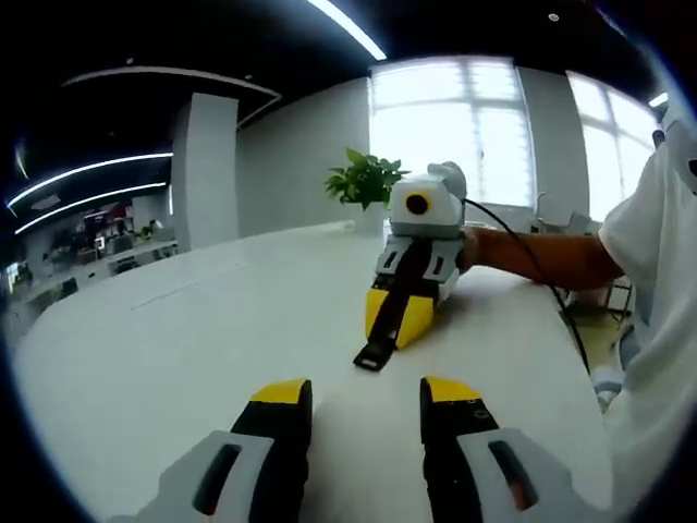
Q1. Depth reading at the potted plant at (370, 181), in cm?
A1. 86.1 centimetres.

Q2. Depth to the point at (249, 182), please. (in cm)
A2. 308.4 centimetres.

Q3. depth from camera for the table at (185, 327)
(in cm)
A3. 21.2 centimetres.

Q4. Tell me the distance from the viewpoint to the point at (363, 429). (in cm)
A4. 10.9 centimetres.

Q5. Is the point at (315, 178) nearer the camera than the point at (342, 416) is?
A5. No.

